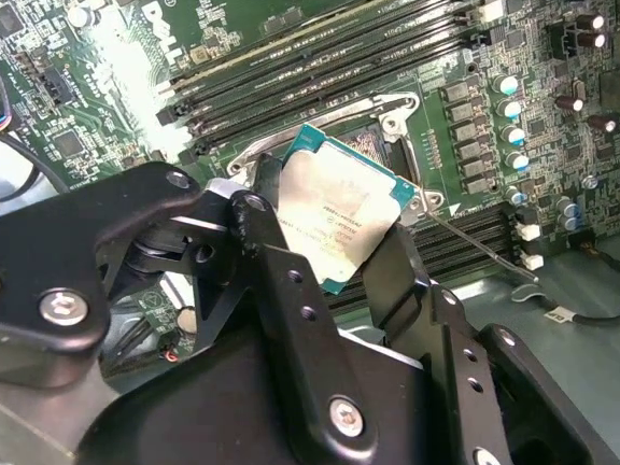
How much distance separates the camera from point (376, 399)?
A) 23.4 cm B) 13.5 cm C) 7.8 cm D) 40.7 cm

C) 7.8 cm

How far from the camera would you say point (180, 59) is?
A) 20.0 cm B) 38.0 cm C) 72.3 cm

A) 20.0 cm

What is the distance between the camera and point (353, 215)?
A) 23.6 cm B) 14.6 cm

B) 14.6 cm

